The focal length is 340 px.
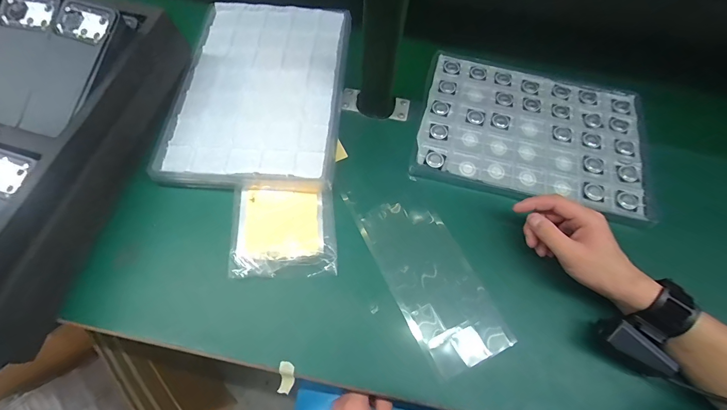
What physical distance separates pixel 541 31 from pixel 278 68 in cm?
76.6

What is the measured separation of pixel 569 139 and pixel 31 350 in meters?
0.690

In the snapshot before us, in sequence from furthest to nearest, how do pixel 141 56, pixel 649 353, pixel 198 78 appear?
1. pixel 198 78
2. pixel 141 56
3. pixel 649 353

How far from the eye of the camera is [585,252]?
34.9cm

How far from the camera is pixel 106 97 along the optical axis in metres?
0.375

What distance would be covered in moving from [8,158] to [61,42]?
14.1cm

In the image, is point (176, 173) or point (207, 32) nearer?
point (176, 173)

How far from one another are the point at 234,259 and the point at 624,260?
16.50 inches

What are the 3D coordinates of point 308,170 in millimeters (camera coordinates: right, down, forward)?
(-69, -42, 419)

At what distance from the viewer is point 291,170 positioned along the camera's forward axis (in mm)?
423

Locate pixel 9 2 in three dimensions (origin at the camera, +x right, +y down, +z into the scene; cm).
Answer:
(-40.4, -23.0, 38.6)

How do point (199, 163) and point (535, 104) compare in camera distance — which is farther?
point (535, 104)

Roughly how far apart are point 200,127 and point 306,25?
23.2cm

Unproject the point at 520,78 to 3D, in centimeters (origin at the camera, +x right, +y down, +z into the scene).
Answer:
(24.4, -19.7, 52.7)

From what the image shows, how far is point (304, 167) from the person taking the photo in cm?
42.2

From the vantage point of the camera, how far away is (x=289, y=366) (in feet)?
1.171

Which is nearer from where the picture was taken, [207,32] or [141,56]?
[141,56]

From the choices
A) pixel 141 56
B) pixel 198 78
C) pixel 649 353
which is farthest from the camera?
pixel 198 78

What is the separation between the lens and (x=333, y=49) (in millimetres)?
505

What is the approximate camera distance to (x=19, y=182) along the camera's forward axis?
32.9 centimetres

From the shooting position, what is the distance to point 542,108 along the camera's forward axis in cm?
50.4

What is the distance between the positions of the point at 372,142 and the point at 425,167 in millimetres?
84

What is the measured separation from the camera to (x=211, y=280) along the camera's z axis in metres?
0.393
